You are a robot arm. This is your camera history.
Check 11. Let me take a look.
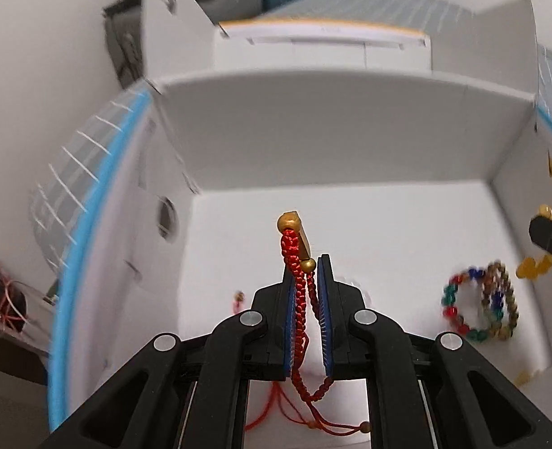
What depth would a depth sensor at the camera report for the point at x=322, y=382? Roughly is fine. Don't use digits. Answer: One hundred sixty-seven millimetres.
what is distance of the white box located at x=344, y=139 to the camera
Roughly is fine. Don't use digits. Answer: Two hundred nine millimetres.
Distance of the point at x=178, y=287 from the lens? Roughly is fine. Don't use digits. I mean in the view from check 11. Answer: Two hundred eleven millimetres.
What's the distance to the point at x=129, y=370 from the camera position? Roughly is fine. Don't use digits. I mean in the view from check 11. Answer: Fifty-six millimetres.
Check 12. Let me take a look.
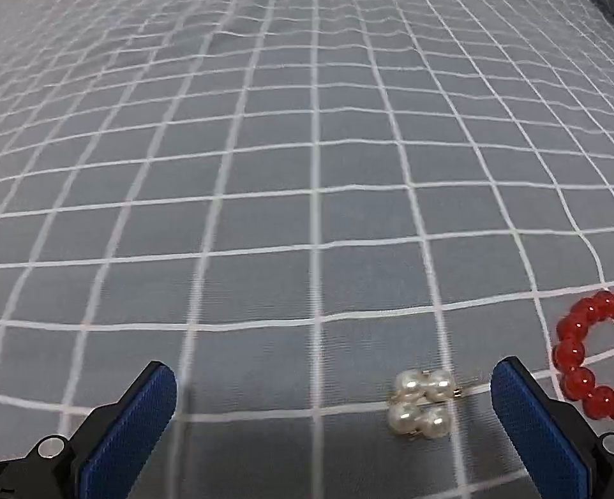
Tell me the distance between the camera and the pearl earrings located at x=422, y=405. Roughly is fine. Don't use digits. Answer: One hundred twenty-five millimetres.
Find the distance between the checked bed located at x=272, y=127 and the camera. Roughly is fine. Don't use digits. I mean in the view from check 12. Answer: Two hundred thirty-five millimetres.
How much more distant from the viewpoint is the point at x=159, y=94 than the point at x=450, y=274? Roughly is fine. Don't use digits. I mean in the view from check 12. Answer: One hundred five millimetres.
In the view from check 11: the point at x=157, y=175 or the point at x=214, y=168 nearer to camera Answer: The point at x=157, y=175.
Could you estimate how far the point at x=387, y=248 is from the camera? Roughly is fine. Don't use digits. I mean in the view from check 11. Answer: Two hundred nineteen millimetres.
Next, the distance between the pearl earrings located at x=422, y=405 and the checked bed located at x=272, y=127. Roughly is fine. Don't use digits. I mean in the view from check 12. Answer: One hundred eighty-one millimetres.
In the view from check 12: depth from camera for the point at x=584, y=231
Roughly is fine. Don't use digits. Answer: One hundred eighty-three millimetres.
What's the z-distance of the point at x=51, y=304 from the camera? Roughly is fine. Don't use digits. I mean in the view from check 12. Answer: One hundred fifty-six millimetres.
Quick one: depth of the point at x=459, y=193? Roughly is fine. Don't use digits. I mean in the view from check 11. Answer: Two hundred forty-three millimetres.
